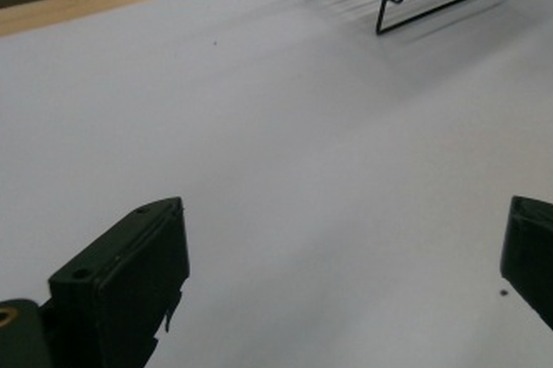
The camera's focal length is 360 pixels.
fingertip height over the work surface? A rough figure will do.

0.08 meters

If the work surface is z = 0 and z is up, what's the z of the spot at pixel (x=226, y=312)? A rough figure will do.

0.00 meters

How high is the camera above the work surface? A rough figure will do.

0.17 meters

